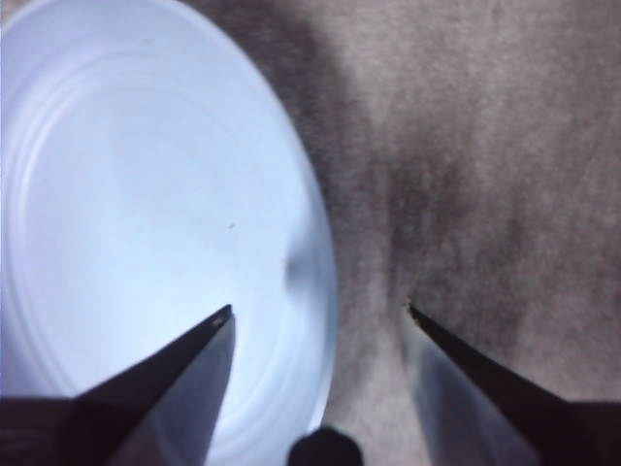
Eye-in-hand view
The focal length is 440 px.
Of the plate at (125, 194) and pixel (303, 297), the more remote from the camera is the plate at (125, 194).
Pixel (510, 37) lies at roughly 11.8 centimeters from the camera.
Between pixel (222, 427) and pixel (572, 79), the one that comes first in depth is pixel (572, 79).
Of pixel (255, 334) and pixel (61, 284), the one nearer the lens is pixel (255, 334).
From the lens, pixel (221, 441) is about 16.4 centimeters away.
The 3D distance between the plate at (125, 194) and pixel (303, 297) comes to 8.5 centimeters.
The estimated distance from pixel (221, 441) to pixel (61, 284) is 9.9 centimeters.
